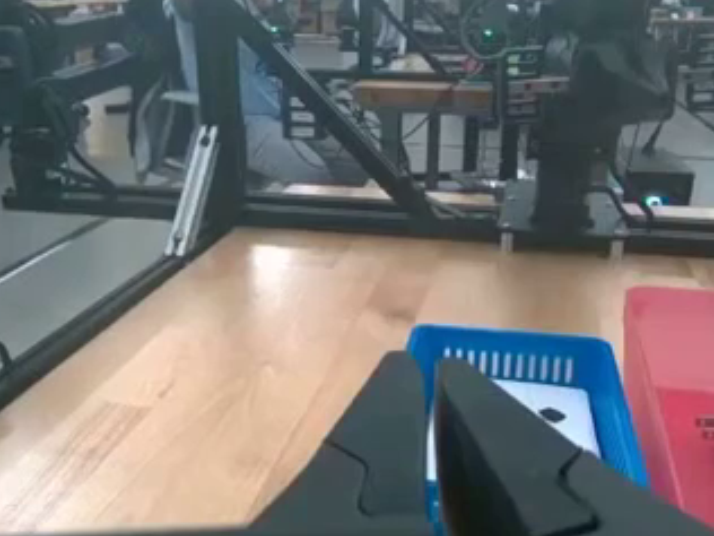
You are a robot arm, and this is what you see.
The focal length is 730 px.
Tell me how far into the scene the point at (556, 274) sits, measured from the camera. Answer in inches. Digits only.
26.4

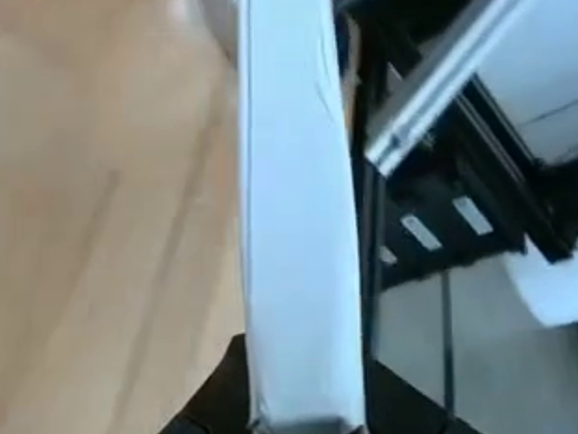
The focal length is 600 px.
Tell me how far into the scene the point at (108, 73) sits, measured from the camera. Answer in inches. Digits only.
8.3

